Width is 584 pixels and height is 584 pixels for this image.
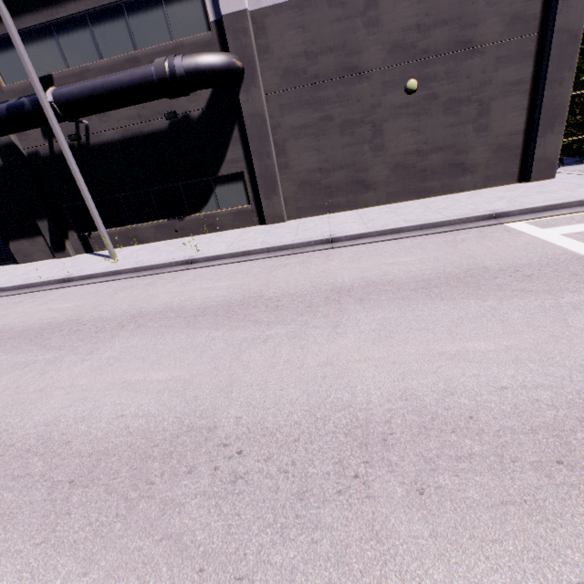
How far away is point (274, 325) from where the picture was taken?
5.70 metres

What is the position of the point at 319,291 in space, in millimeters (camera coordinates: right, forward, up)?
(640, 6711, 10)

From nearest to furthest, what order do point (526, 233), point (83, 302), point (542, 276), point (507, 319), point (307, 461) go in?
point (307, 461) < point (507, 319) < point (542, 276) < point (526, 233) < point (83, 302)

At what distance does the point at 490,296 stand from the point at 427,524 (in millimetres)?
4236

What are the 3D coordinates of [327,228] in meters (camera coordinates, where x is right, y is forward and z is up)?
(1.30, 10.84, 2.35)

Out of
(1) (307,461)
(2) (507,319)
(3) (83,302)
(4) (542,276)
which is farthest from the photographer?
(3) (83,302)

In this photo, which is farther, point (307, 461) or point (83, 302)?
point (83, 302)

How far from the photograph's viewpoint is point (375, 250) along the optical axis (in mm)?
8555

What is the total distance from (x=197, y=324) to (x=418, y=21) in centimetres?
1257

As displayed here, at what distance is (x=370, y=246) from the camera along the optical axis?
8.92 metres

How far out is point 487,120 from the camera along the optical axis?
1123 centimetres

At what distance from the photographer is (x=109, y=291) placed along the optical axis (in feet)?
31.0

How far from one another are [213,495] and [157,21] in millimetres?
14947

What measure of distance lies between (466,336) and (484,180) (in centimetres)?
1079

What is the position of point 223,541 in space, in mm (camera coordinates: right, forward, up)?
(-598, 2535, -2167)

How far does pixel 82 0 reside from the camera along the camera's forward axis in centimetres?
1055

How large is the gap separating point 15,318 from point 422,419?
11073mm

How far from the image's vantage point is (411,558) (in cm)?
221

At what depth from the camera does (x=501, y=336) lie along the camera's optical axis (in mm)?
4277

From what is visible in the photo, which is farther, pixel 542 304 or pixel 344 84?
pixel 344 84

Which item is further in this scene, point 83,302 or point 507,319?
point 83,302

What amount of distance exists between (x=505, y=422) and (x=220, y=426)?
322 cm

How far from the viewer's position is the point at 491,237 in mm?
7867
